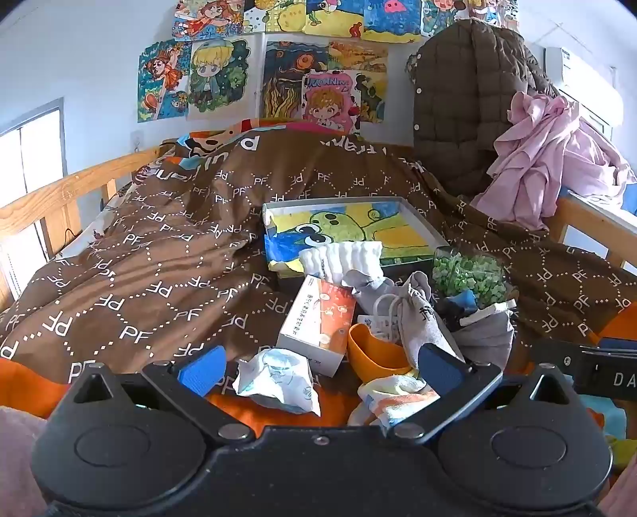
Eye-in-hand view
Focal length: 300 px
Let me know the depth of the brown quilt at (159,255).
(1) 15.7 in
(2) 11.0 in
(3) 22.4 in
(1)
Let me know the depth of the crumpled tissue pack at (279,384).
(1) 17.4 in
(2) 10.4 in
(2)
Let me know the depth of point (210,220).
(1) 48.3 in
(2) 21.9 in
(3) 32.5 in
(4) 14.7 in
(2)
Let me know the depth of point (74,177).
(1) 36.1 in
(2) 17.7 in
(2)
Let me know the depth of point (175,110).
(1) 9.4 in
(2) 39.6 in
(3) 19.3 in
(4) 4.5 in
(2)
